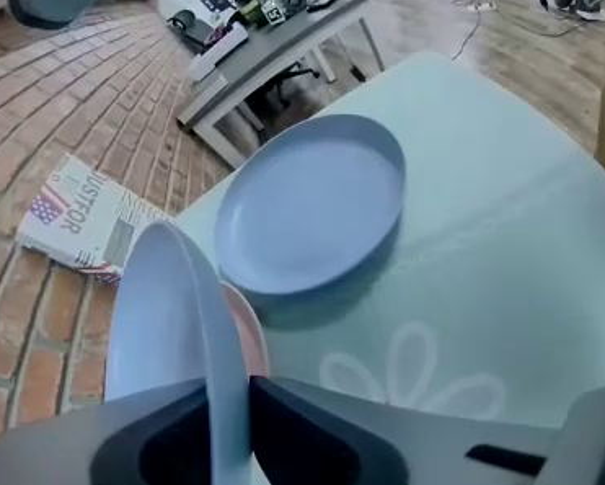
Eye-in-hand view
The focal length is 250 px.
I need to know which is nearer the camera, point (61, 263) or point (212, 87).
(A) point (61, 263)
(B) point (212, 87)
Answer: (A) point (61, 263)
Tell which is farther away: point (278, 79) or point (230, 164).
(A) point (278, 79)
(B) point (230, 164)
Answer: (A) point (278, 79)
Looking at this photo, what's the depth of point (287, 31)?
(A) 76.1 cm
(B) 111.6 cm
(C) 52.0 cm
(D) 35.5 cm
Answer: (A) 76.1 cm
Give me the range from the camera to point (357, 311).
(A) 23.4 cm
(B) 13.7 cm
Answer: (A) 23.4 cm
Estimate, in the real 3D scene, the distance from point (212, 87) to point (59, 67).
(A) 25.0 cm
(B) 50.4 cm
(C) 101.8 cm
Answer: (B) 50.4 cm
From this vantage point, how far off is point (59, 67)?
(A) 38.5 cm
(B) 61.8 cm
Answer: (A) 38.5 cm
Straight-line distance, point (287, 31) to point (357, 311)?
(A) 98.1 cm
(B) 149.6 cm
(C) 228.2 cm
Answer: (A) 98.1 cm
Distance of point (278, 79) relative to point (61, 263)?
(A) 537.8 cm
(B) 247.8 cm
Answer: (B) 247.8 cm
